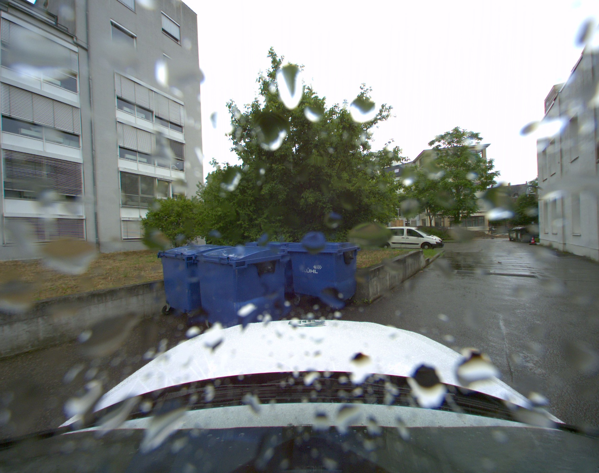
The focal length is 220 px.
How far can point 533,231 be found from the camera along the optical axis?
19.9 m

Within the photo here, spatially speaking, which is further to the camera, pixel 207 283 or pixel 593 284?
pixel 593 284

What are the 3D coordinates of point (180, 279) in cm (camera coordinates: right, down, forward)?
(-213, 77, 389)

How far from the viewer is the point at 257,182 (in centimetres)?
872

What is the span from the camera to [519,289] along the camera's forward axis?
561cm

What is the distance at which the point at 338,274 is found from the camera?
4.16 meters

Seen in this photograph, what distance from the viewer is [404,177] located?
8.46 metres

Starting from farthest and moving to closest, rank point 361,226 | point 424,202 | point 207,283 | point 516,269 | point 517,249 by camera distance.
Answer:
point 424,202 → point 517,249 → point 361,226 → point 516,269 → point 207,283

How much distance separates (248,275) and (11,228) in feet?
48.8

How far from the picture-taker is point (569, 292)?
16.7 ft

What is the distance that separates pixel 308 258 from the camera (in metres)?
4.45

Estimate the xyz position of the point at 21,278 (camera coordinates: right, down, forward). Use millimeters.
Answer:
(-6760, 1035, 5371)

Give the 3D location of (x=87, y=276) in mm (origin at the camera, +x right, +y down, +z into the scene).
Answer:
(-5321, 1003, 5506)

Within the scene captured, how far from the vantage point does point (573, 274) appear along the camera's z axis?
7087 millimetres

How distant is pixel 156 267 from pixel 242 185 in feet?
13.0

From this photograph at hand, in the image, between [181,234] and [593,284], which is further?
[181,234]

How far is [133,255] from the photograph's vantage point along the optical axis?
1092cm

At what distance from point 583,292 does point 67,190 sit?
20758 mm

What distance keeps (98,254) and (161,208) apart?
4113 mm

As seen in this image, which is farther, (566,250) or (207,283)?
(566,250)

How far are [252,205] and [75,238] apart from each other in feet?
37.7

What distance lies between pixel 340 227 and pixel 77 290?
7939mm

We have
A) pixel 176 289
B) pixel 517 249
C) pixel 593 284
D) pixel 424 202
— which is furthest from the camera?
pixel 424 202
